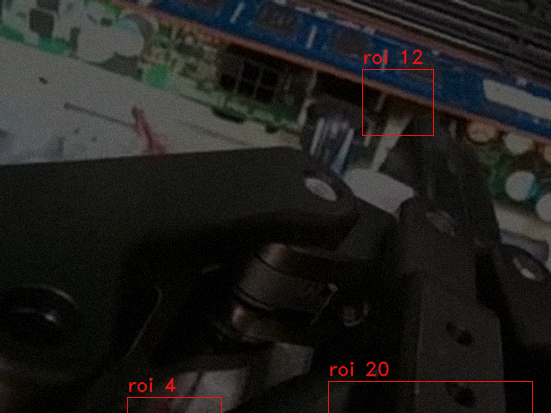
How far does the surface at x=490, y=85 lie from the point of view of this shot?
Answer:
Approximately 0.163 m
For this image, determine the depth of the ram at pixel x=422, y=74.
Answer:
Approximately 0.159 m
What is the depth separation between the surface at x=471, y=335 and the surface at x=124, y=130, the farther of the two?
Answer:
Approximately 0.129 m
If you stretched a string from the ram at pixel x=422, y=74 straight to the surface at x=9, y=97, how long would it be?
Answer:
Approximately 0.115 m
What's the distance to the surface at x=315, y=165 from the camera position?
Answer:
Approximately 0.124 m
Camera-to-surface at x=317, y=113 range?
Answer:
Approximately 0.176 m
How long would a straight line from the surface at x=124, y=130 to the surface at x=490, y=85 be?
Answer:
Approximately 0.102 m
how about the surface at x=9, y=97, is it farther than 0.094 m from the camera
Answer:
Yes
